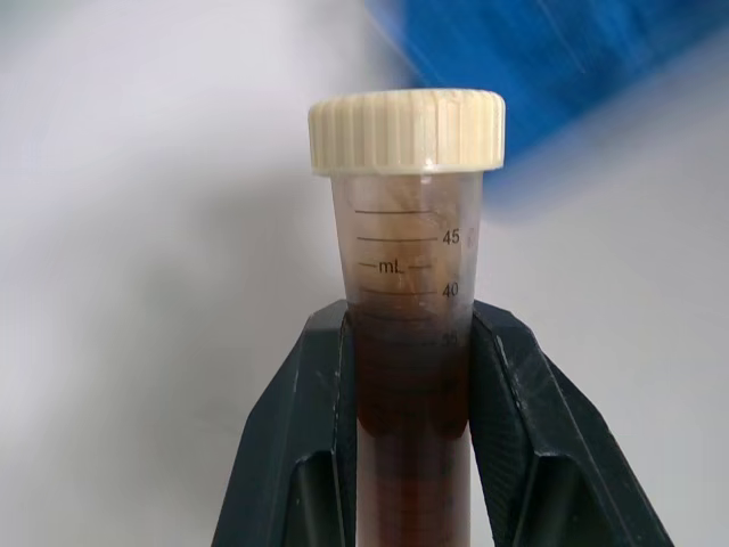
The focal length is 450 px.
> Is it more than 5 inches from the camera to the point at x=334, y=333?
No
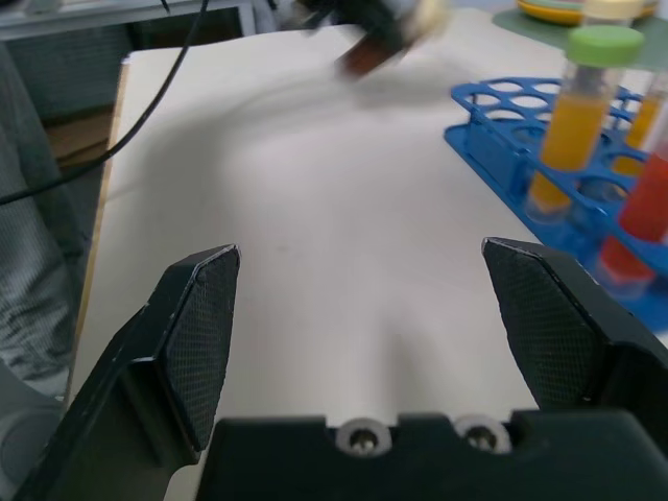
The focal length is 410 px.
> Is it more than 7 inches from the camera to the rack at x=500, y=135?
Yes
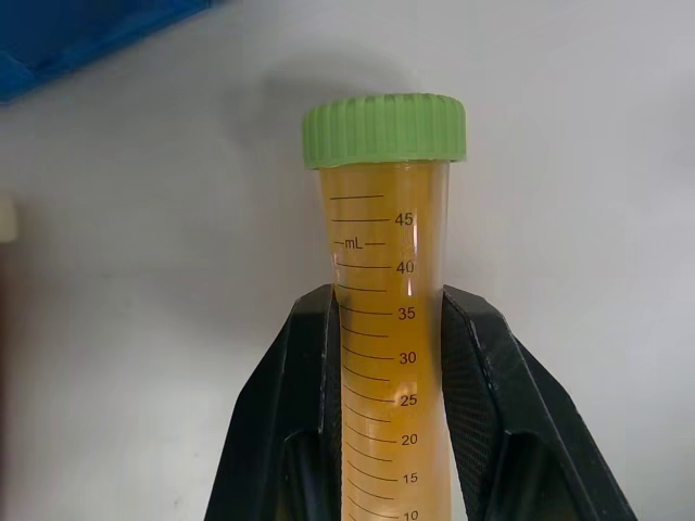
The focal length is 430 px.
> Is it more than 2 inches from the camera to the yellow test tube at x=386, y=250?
Yes
